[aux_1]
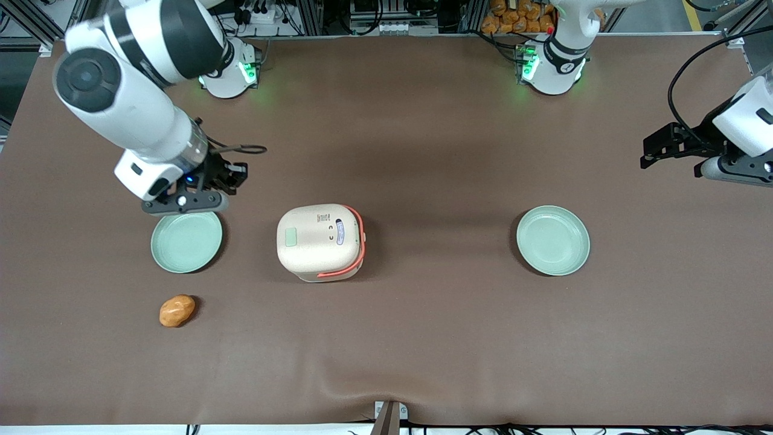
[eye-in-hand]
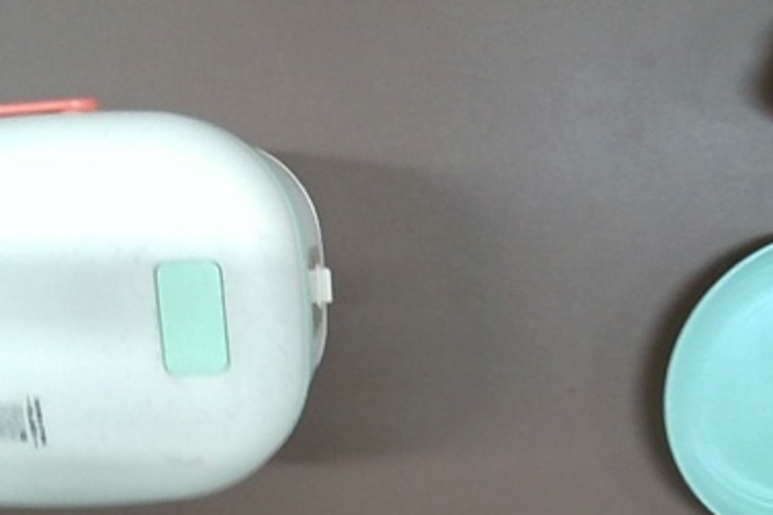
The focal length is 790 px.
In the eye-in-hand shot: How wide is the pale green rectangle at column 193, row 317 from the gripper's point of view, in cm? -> 2.6 centimeters.
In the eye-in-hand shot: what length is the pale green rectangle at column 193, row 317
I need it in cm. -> 4.5 centimeters.
